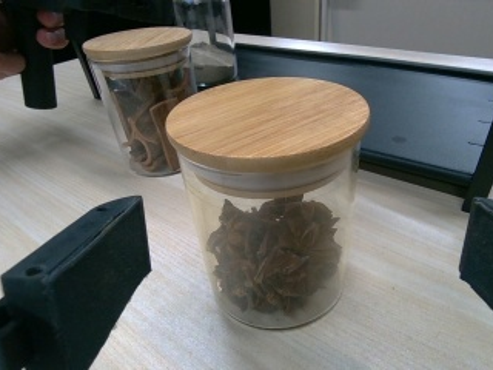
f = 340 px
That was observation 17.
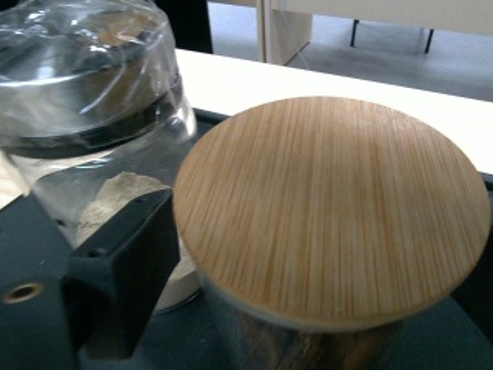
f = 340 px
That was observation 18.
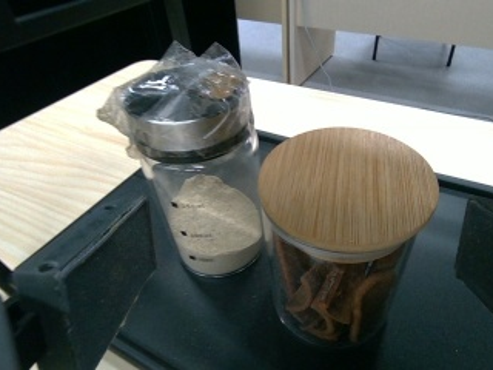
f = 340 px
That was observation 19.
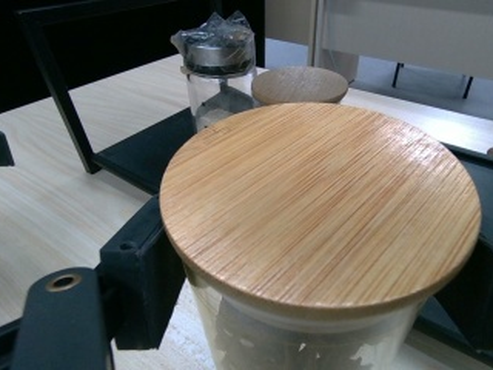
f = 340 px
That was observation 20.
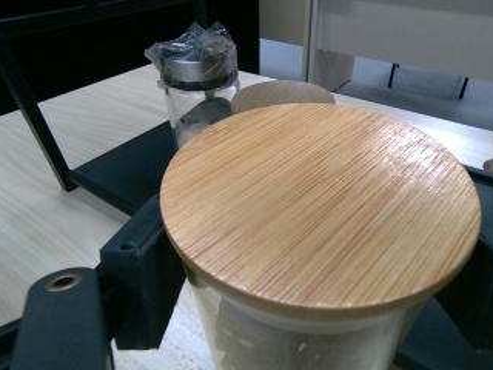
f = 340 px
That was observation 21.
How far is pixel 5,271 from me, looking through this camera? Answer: About 24.4 centimetres
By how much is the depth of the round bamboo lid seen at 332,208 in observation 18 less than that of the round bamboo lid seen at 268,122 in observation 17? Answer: 4.5 centimetres
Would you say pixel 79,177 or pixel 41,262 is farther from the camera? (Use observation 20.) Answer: Pixel 79,177
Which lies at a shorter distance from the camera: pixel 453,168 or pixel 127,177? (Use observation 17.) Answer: Pixel 453,168
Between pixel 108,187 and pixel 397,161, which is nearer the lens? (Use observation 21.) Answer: Pixel 397,161
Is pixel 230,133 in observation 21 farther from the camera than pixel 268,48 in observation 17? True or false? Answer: False
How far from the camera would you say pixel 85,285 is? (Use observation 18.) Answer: About 6.5 centimetres
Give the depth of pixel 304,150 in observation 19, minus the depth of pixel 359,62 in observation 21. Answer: -224.0 centimetres
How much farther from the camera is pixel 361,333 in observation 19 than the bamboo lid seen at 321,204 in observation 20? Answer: 10.0 centimetres
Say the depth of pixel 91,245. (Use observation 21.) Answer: About 25.8 centimetres
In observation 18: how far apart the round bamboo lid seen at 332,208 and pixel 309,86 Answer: About 27.0 centimetres
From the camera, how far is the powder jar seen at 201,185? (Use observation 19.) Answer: About 15.2 centimetres
